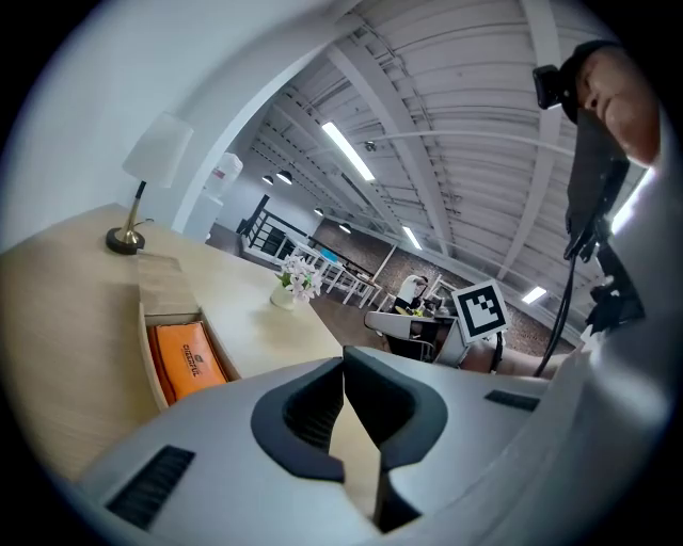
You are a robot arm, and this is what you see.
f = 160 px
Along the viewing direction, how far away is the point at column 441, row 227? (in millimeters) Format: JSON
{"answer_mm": 3171}
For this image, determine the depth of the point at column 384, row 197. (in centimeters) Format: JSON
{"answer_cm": 394.0}
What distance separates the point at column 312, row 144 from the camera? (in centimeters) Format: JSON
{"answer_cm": 327.3}
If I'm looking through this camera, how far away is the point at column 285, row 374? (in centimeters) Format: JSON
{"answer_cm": 7.4}
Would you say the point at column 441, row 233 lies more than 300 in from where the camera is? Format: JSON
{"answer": false}
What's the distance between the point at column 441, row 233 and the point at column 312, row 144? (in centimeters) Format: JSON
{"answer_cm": 374.2}
